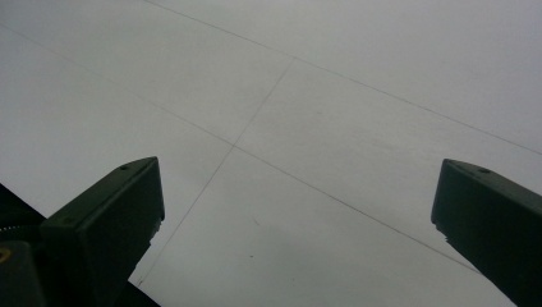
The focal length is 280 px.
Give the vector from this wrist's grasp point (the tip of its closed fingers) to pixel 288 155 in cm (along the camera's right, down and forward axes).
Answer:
(0.4, -0.5, 8.5)

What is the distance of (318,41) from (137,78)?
0.518ft

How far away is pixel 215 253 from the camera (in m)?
0.174

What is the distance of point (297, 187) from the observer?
0.614ft

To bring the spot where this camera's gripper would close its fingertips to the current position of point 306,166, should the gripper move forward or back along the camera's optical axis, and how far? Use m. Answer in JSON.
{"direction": "forward", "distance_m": 0.080}

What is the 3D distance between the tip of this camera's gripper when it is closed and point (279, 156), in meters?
0.085

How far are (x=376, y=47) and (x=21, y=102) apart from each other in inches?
11.90

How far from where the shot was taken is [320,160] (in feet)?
0.636

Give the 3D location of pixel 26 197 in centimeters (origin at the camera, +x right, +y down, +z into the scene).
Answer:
(-17.5, 3.2, 19.8)

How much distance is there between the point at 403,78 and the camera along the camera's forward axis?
21.6 cm

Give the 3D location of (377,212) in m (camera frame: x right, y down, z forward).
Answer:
(0.068, 0.038, 0.177)

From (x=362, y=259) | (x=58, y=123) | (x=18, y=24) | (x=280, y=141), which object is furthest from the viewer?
(x=18, y=24)

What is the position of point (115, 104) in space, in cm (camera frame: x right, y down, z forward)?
(-12.7, -4.0, 22.6)

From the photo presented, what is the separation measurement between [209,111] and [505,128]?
0.703 feet

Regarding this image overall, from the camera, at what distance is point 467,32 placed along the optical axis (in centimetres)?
22.9

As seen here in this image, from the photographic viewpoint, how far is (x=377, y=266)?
0.164m

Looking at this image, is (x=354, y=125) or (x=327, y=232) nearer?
(x=327, y=232)

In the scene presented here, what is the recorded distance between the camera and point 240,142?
8.02 inches

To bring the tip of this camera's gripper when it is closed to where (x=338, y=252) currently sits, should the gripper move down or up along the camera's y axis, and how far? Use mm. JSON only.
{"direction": "down", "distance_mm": 54}

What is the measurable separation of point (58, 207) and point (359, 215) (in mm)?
206

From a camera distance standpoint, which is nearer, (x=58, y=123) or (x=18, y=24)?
(x=58, y=123)

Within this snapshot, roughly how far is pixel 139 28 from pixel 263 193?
0.200m

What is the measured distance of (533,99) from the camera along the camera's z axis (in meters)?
0.200

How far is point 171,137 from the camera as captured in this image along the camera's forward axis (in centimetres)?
21.0

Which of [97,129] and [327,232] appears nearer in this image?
[327,232]

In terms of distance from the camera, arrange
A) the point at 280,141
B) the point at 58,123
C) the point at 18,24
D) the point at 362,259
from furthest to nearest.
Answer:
the point at 18,24, the point at 58,123, the point at 280,141, the point at 362,259

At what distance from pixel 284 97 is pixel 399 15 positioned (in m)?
0.131
